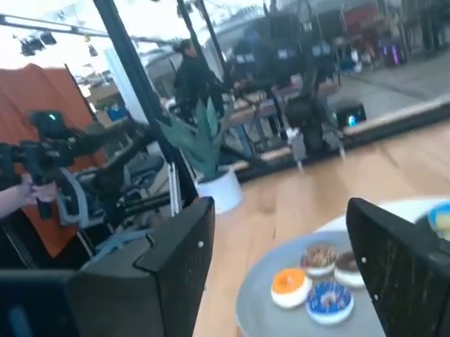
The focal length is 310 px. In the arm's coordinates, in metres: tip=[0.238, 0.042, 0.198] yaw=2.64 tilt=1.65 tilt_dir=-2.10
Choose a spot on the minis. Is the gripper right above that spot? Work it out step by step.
Minis: pixel (329, 300)
Going straight down, the gripper lands: below the picture
Offset right in the picture: about 0.008 m
Offset up in the picture: about 0.168 m
Picture right, in the arm's axes = (cos(yaw), sin(yaw)) = (cos(2.64), sin(2.64)) = (-0.877, 0.481)
Picture up, in the arm's axes = (-sin(yaw), cos(yaw)) = (-0.481, -0.877)
Move = offset right * picture right + offset up * picture up = 0.008 * (-0.877, 0.481) + 0.168 * (-0.481, -0.877) = (-0.088, -0.143) m
Target = tip + move = (0.238, 0.042) + (-0.088, -0.143) = (0.150, -0.101) m
Length of the move = sqrt((-0.088)^2 + (-0.143)^2) = 0.168 m
Lined up (within 0.02 m)? 0.168 >= 0.02, so no
